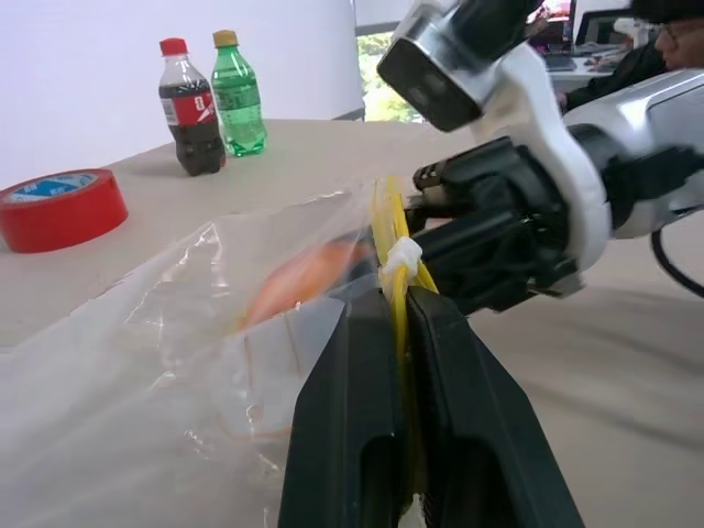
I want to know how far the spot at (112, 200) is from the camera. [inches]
Maybe 17 in.
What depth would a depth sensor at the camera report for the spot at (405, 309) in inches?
Estimated at 3 in.
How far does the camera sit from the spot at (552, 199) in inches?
It's about 6 in away.
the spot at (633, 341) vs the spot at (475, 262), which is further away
The spot at (633, 341), it's more distant.
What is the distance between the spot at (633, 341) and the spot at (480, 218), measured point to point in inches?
Roughly 5 in in a straight line.
